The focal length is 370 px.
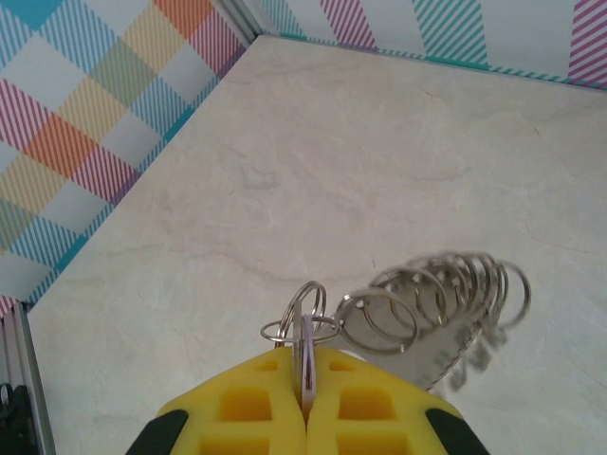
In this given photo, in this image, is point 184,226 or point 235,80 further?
point 235,80

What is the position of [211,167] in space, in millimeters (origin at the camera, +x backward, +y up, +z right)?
(-612, 101, -143)

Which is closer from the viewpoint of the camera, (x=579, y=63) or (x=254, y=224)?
(x=579, y=63)

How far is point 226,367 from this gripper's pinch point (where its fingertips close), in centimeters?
35.5

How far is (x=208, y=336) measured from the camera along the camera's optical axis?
45.1 cm

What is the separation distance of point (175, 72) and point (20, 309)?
55.8cm

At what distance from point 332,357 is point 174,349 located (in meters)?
0.44

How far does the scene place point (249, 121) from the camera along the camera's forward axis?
617 millimetres

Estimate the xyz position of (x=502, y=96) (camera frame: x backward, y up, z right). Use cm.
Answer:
(-40.1, 14.4, 22.0)

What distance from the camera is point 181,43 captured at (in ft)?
2.36

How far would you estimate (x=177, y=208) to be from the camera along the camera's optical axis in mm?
608

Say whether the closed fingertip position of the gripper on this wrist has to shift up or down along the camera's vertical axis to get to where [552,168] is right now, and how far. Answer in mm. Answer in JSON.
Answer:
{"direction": "up", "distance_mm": 91}

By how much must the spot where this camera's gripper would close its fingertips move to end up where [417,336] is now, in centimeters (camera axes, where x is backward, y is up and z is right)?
(-21.8, -5.5, 9.8)

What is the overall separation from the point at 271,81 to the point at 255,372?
0.63 meters

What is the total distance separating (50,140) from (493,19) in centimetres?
69.7

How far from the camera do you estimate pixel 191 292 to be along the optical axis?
1.644 ft

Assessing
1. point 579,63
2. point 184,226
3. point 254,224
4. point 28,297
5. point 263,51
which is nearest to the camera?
point 579,63

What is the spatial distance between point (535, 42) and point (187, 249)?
0.49 m

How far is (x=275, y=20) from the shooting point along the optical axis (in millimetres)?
695

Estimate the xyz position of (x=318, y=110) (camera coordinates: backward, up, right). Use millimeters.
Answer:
(-543, 173, 28)

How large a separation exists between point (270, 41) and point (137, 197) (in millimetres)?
388

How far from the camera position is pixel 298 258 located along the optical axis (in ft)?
1.44

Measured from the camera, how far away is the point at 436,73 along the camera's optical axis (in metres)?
0.46

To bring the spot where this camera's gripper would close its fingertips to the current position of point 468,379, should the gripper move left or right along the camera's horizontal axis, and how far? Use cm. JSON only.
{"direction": "right", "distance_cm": 13.4}

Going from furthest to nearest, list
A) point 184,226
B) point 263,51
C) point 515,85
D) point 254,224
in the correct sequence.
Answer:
point 263,51, point 184,226, point 254,224, point 515,85

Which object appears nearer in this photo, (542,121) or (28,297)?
(542,121)

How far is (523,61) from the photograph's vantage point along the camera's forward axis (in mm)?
401
